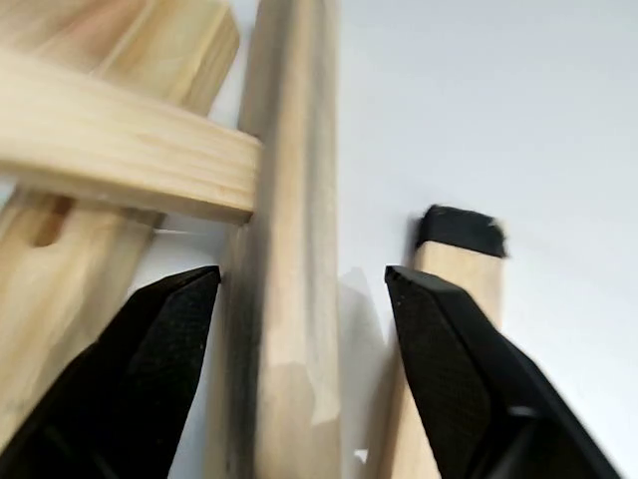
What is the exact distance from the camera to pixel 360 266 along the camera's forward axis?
13.2cm

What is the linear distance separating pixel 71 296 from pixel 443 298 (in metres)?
0.106

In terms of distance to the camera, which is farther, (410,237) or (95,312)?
(410,237)

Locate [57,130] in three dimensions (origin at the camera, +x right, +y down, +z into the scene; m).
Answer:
(-0.068, -0.034, 0.081)

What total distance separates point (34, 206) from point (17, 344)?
0.042 meters

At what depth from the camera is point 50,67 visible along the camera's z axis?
3.17 inches

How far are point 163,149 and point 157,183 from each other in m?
0.012

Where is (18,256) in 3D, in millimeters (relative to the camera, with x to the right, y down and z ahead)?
(-88, 0, 91)

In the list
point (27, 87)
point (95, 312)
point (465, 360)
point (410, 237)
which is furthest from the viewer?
point (410, 237)

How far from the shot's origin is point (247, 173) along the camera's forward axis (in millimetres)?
102

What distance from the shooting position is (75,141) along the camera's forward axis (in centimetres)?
8.2

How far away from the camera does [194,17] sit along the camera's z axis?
0.145 meters

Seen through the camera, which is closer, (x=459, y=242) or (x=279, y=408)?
(x=279, y=408)

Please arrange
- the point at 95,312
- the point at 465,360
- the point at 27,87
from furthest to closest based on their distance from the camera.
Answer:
1. the point at 95,312
2. the point at 27,87
3. the point at 465,360

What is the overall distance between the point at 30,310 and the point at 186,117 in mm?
75

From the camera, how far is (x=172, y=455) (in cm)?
6.6

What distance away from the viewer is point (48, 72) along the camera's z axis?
3.15 inches

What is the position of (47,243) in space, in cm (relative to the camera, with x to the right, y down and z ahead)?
(-8.1, -0.4, 9.4)

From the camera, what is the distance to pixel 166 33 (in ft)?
0.450

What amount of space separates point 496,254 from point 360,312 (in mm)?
61

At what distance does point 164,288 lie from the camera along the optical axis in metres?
0.074

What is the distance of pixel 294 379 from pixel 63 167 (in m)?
0.082

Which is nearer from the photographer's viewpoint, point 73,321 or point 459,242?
point 73,321
